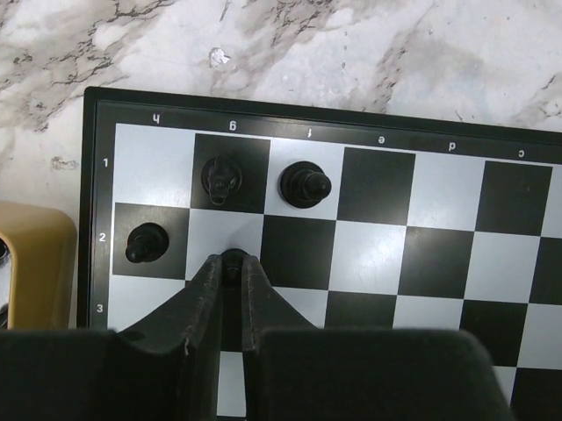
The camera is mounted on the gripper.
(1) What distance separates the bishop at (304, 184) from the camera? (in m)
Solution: It's about 0.142 m away.
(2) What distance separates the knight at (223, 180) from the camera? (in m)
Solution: It's about 0.145 m away.
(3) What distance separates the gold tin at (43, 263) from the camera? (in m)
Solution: It's about 0.146 m away.
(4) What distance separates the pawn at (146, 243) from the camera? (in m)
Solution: It's about 0.157 m away.
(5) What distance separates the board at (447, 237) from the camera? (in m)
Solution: It's about 0.169 m away.
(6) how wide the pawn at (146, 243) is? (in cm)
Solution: 1.7 cm
